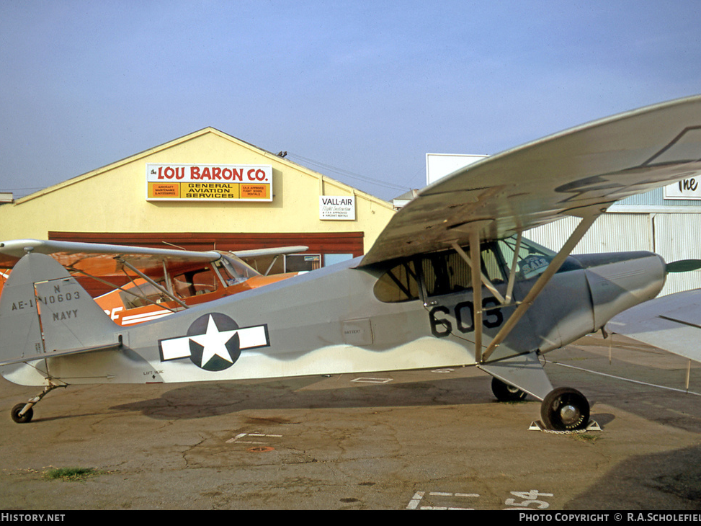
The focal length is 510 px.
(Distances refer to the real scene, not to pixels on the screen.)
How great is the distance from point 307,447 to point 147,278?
5.41m

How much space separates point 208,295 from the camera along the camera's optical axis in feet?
37.4

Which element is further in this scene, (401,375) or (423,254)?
(401,375)

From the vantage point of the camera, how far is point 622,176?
3.89 metres

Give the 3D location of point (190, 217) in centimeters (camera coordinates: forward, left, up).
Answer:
(1857, 585, 167)

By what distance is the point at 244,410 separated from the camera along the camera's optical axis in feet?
24.9

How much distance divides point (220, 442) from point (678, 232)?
22.7 meters

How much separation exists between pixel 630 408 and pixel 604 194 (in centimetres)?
383

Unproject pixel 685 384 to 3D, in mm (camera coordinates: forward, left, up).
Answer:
(8591, -5645, -2045)

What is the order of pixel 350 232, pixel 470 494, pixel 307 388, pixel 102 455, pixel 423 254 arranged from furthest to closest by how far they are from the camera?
pixel 350 232, pixel 307 388, pixel 423 254, pixel 102 455, pixel 470 494

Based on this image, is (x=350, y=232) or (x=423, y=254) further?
(x=350, y=232)

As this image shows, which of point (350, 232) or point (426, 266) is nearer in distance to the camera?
point (426, 266)

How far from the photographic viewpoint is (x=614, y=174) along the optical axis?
12.4 ft

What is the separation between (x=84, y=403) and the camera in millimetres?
8314

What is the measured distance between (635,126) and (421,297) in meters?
3.88

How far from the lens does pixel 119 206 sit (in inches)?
714

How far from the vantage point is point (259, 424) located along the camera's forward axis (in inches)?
261

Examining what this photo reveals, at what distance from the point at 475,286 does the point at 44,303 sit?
5433 millimetres

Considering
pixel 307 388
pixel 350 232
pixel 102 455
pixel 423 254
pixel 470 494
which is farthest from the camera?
pixel 350 232

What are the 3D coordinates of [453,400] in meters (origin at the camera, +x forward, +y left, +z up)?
(7.89, -1.60, -2.13)

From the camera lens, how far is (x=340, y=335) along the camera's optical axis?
6.31 metres

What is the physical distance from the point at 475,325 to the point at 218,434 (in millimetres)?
3329

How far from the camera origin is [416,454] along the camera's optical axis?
5.11 metres
